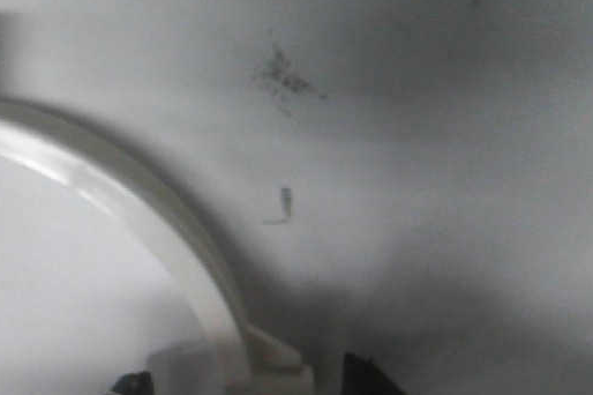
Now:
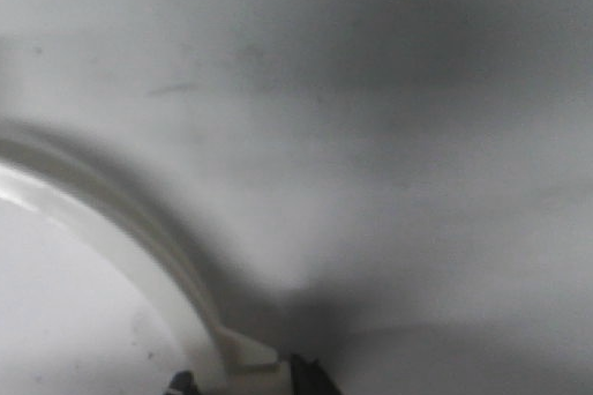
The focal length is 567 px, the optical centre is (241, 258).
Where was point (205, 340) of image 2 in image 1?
moved
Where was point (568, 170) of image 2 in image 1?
out of view
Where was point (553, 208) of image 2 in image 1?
out of view
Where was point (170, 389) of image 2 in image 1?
on the gripper
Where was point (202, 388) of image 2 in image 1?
on the gripper
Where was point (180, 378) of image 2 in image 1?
on the gripper
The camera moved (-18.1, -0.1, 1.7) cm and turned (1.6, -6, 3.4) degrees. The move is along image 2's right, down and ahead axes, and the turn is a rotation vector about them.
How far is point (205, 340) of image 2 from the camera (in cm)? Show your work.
Same point in image 1: it moved, so can't triangulate
Estimated depth ≈ 10.8 cm
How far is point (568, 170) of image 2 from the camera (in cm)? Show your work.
Same point in image 1: out of view, so can't triangulate
Estimated depth ≈ 11.6 cm
